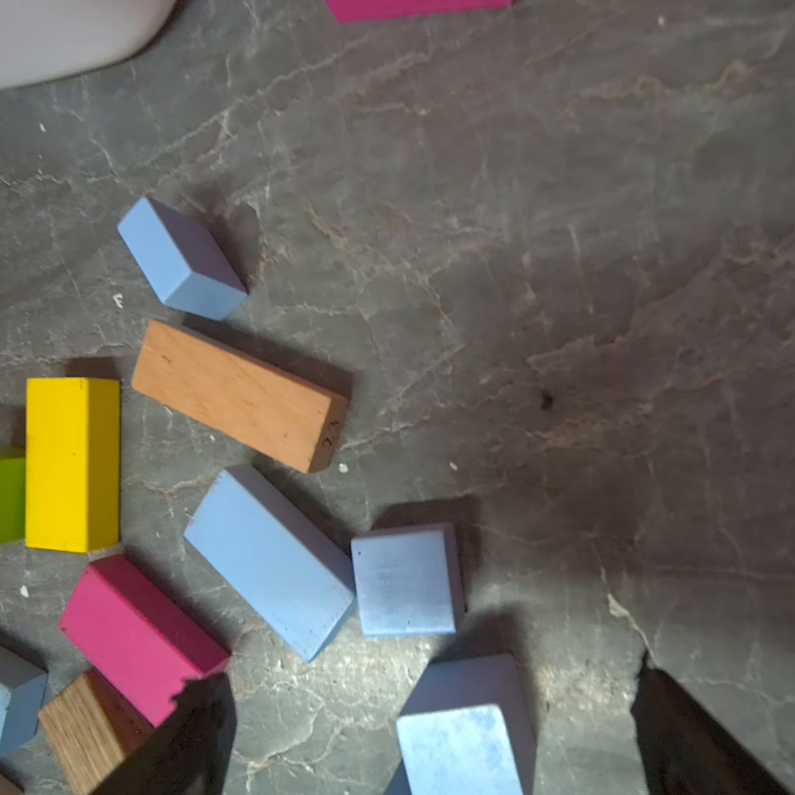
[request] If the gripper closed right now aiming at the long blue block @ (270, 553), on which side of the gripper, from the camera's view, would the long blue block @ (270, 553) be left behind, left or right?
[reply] left
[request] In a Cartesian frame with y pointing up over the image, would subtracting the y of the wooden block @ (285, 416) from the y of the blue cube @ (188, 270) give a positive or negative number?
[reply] positive
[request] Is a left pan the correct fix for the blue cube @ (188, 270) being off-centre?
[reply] yes
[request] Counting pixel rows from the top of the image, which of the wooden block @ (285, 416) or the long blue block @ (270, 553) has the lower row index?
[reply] the wooden block
